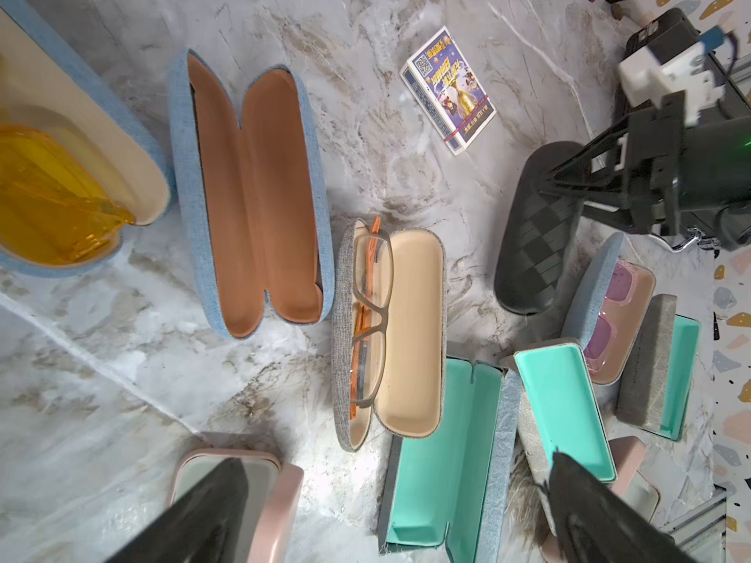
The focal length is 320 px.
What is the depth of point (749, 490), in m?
0.569
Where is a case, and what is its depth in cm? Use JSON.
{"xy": [447, 472], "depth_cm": 29.2}
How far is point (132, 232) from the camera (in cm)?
20.1
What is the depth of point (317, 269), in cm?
21.0
